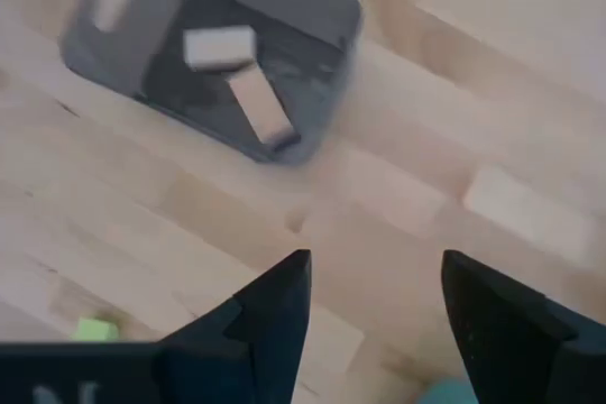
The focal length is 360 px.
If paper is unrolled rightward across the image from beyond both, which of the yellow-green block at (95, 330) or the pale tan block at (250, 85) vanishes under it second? The pale tan block.
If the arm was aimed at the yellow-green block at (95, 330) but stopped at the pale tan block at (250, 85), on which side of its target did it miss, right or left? Right.
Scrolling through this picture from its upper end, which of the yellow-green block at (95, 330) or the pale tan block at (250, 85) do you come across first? The pale tan block.
